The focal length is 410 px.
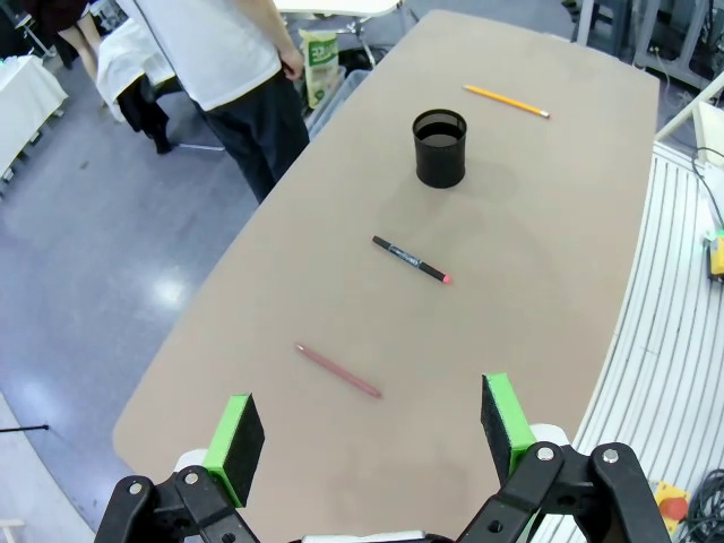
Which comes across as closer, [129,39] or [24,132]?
[129,39]

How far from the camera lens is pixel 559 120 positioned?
2.227 ft

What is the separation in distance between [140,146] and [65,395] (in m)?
1.65

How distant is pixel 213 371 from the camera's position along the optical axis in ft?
1.92

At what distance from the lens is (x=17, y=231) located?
7.852ft

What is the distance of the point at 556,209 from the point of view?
23.70 inches

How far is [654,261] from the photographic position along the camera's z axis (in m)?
0.67

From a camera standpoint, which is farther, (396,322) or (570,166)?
(570,166)

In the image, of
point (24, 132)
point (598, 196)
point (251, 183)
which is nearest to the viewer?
point (598, 196)

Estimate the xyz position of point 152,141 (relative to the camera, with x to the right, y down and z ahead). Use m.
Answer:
(-1.402, -0.911, 2.371)

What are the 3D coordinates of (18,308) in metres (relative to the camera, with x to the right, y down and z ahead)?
(-2.313, 0.192, 2.051)

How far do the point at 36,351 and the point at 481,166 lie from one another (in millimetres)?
2536

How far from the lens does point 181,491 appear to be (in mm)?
86

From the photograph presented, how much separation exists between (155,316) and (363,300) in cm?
156.9

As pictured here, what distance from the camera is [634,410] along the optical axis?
567 millimetres

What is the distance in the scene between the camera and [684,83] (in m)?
1.79

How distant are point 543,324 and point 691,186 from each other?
1.992ft

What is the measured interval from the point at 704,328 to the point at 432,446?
58.6cm

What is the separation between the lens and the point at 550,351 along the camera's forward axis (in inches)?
20.21

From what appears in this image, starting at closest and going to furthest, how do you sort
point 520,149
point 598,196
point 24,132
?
point 598,196 → point 520,149 → point 24,132

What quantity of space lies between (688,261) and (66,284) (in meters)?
2.81

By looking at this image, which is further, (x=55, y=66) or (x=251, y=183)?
(x=55, y=66)

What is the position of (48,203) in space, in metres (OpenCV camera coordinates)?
(-2.384, -0.578, 2.415)
